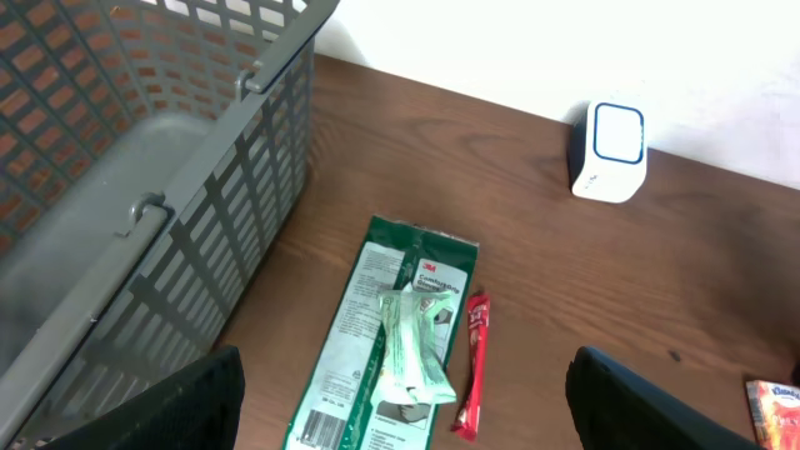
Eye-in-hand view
**Question:** Are both of these false from the camera's view: 'the red packet at (465, 426) is right of the gripper' and 'the gripper is left of the red packet at (465, 426)'?
**Answer:** no

**Question:** If a gradient fades the image to black at its top edge, which of the red packet at (465, 426) or the green plastic glove pack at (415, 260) would be dimmed more?
**Answer:** the green plastic glove pack

**Question:** Using the usual image convention with the origin at the top-left corner, which has a greater row index: the green plastic glove pack or the red packet at (465, 426)?
**Answer:** the red packet

